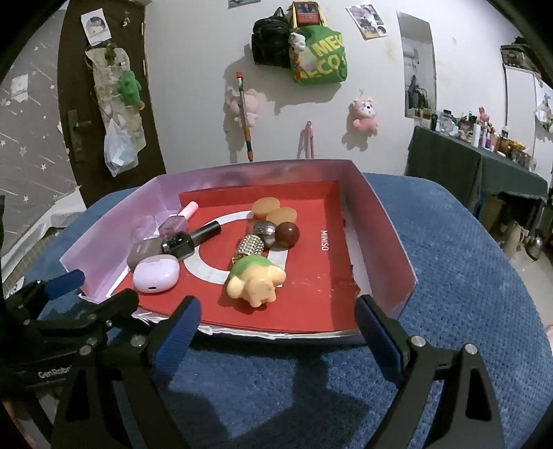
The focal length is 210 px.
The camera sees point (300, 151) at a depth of 131.9 cm.
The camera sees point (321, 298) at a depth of 17.1 cm.
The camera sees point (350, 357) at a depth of 12.8 cm.
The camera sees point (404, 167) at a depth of 131.8 cm.
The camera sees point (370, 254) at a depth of 17.9 cm.
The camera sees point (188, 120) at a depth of 119.1 cm.
